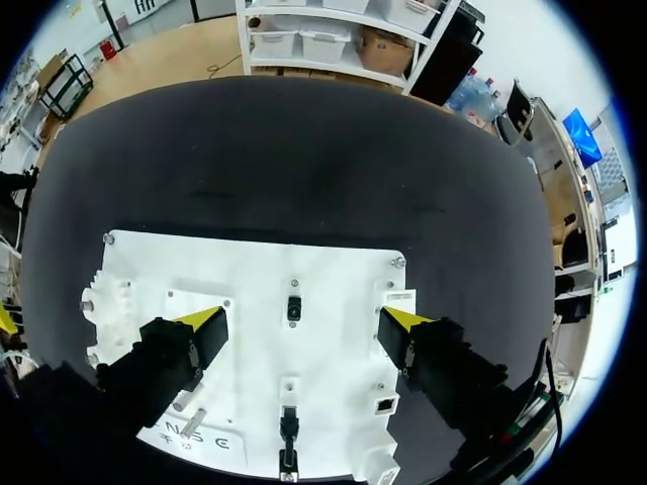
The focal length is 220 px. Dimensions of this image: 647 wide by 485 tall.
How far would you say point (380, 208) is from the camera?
7.34 inches

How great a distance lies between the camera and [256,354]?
5.57 inches

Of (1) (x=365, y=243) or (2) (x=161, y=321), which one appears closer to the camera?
(2) (x=161, y=321)

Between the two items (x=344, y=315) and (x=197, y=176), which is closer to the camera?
(x=344, y=315)

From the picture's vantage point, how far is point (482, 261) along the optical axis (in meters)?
0.187

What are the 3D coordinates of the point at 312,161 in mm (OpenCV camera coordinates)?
(1, -70, 192)

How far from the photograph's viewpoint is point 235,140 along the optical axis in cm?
19.0

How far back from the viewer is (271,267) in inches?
6.29

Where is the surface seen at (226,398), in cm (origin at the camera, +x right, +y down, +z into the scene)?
(-6.8, 13.1, 12.5)

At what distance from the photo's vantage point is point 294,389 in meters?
0.136

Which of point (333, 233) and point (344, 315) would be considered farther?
point (333, 233)

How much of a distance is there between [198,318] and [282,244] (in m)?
0.097

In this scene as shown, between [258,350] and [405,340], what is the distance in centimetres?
11.5

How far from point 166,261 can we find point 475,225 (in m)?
0.320

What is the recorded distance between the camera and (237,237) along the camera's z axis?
16.8 centimetres

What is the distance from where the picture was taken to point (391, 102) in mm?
228

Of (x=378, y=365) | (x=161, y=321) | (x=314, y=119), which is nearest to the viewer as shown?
(x=161, y=321)

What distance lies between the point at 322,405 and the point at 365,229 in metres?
0.156

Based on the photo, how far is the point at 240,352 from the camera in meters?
0.140

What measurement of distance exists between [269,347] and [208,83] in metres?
0.318

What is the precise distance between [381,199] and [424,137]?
0.119 m

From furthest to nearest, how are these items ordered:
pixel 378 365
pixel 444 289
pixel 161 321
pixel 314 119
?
pixel 314 119 > pixel 444 289 > pixel 378 365 > pixel 161 321

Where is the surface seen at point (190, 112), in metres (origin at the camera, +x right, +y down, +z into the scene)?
(-0.146, -0.149, 0.195)
